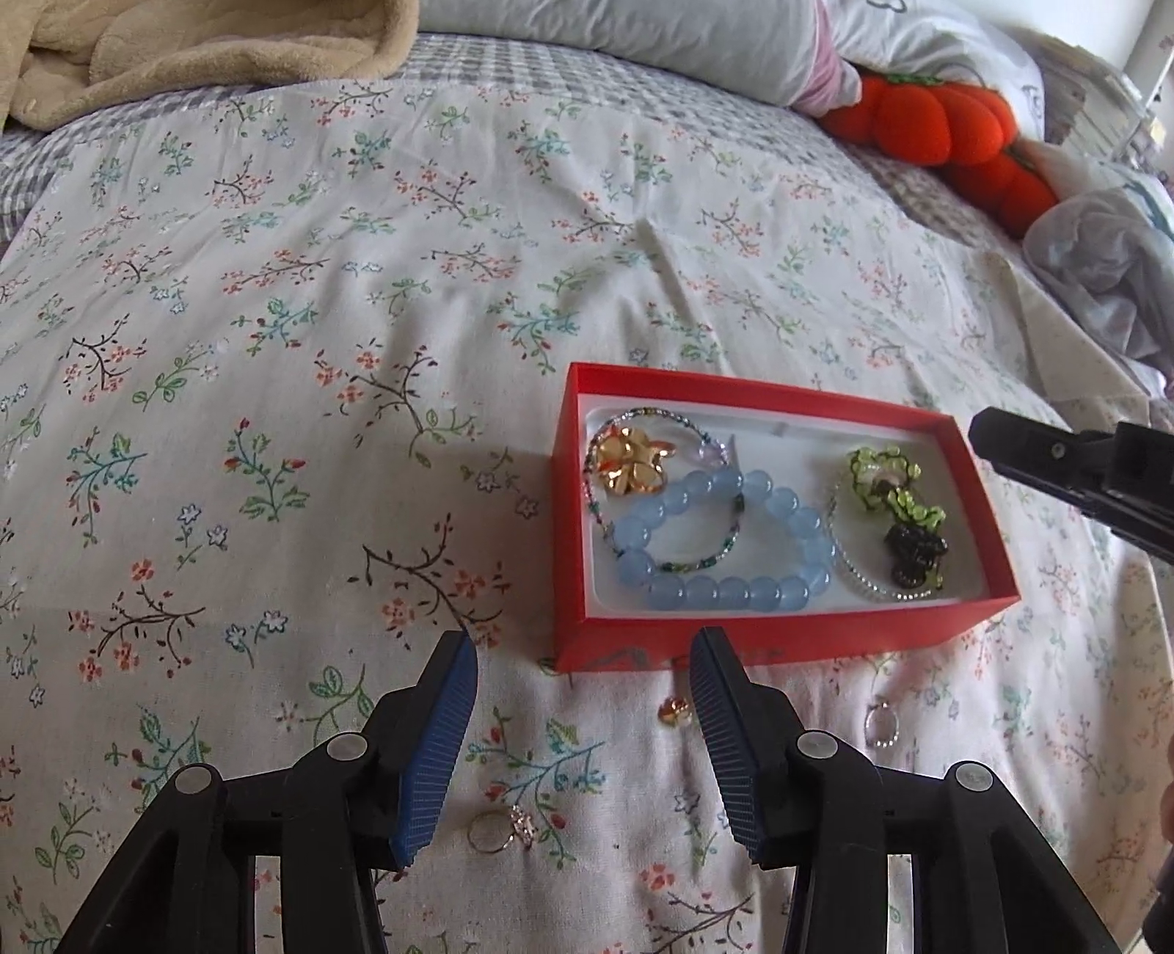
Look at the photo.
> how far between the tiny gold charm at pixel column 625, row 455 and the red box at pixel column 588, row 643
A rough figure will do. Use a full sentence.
Taking depth into account, the tiny gold charm at pixel column 625, row 455 and the red box at pixel column 588, row 643 are 65mm apart.
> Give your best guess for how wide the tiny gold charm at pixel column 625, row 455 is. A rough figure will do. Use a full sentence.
The tiny gold charm at pixel column 625, row 455 is approximately 25mm in width.
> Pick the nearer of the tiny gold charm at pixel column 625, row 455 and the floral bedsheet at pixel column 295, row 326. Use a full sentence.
Checking the tiny gold charm at pixel column 625, row 455 against the floral bedsheet at pixel column 295, row 326, the one with less depth is the tiny gold charm.
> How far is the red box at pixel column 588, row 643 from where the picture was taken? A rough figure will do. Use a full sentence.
The distance from the camera to the red box at pixel column 588, row 643 is 152mm.
